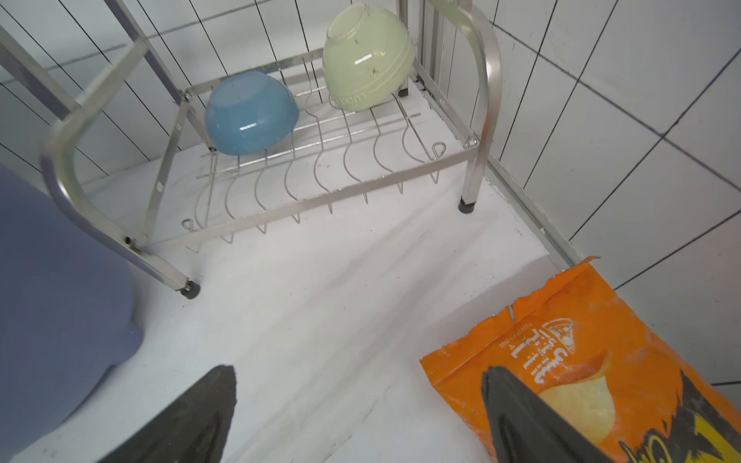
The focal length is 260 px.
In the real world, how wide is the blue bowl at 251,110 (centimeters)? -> 10.4 cm.
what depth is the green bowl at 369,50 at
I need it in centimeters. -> 26.7 cm.
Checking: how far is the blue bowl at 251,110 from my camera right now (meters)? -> 0.285 m.
